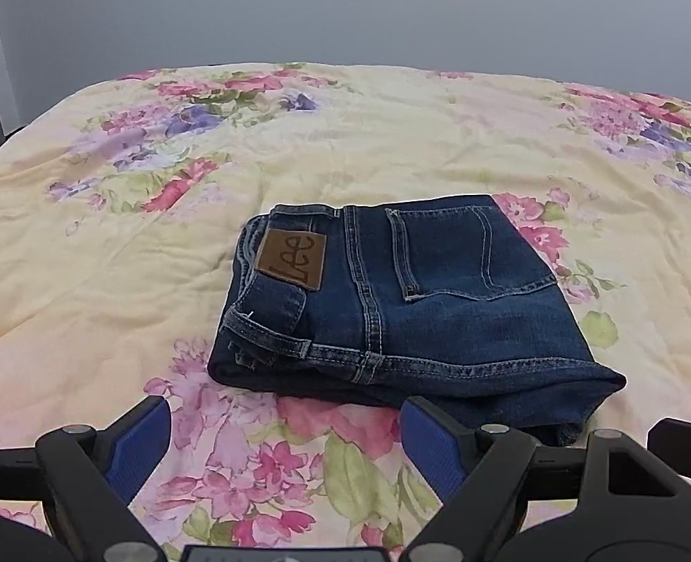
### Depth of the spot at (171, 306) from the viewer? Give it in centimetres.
38.9 centimetres

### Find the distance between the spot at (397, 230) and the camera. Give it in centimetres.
43.6 centimetres

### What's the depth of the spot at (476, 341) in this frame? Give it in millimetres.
317 millimetres

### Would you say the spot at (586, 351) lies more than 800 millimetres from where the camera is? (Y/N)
N

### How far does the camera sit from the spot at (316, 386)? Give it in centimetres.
31.6 centimetres

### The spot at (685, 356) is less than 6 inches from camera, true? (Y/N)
N

